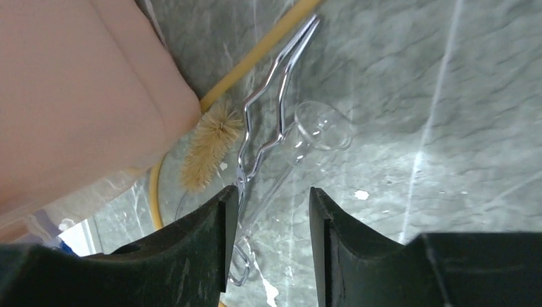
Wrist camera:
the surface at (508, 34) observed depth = 4.7 inches
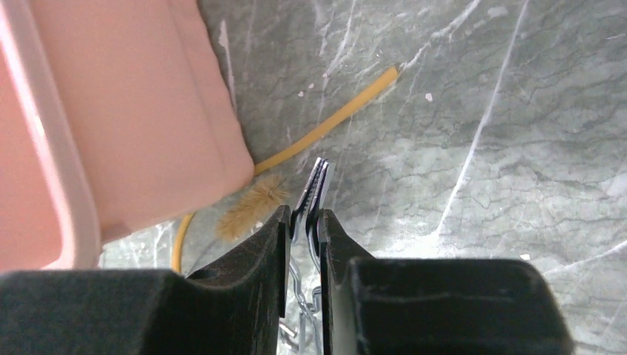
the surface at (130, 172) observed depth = 6.5 inches
